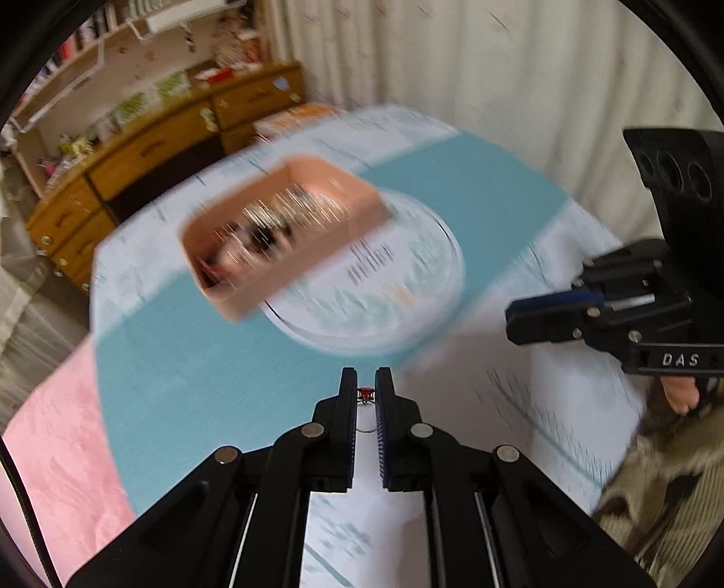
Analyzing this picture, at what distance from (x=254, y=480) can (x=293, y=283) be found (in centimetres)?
19.7

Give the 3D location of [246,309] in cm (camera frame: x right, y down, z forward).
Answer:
(-9.7, 0.2, 22.3)

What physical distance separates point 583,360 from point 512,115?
45.2 cm

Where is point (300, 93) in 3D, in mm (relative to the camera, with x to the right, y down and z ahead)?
(-224, -798, 797)

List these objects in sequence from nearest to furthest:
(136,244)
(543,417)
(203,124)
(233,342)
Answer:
(543,417) < (233,342) < (136,244) < (203,124)

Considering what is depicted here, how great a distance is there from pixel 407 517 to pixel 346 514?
0.134 feet

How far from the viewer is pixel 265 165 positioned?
1.196 feet

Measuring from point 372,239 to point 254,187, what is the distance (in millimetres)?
148

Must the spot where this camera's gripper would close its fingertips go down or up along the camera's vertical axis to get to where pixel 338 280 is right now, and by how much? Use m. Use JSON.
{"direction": "up", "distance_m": 0.058}

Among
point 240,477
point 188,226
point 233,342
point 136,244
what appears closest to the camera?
point 240,477

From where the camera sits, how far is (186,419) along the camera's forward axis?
0.605 ft

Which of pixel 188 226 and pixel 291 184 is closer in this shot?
pixel 188 226

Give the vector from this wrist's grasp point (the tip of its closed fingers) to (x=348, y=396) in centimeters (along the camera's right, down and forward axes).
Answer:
(-0.4, -0.1, -3.1)

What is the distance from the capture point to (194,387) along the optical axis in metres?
0.20

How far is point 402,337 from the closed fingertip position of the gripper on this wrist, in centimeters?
9.4

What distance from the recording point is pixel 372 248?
266 millimetres

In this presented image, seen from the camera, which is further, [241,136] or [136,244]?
[241,136]

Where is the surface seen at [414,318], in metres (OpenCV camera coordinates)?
(0.044, 0.010, 0.225)

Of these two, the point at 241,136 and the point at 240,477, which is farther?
the point at 241,136

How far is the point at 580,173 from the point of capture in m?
0.33

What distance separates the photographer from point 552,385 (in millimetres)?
187

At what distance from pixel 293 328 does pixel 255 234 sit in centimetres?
10.1

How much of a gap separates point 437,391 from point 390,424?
12.2 cm

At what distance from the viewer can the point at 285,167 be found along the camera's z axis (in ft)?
0.94

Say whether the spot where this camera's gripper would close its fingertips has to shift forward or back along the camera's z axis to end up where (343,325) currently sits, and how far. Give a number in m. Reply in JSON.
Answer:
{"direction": "forward", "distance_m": 0.094}

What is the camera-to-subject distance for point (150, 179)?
686 mm

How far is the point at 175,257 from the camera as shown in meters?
0.28
